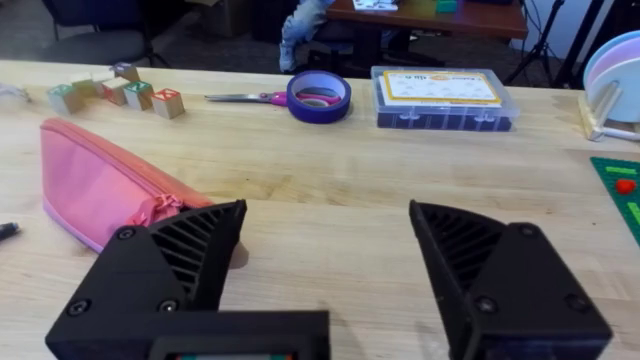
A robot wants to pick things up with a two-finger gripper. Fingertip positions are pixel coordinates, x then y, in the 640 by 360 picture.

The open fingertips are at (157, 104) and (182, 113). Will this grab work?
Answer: Yes

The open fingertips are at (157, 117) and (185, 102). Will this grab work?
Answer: Yes

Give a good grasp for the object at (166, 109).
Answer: [[147, 118], [187, 98]]

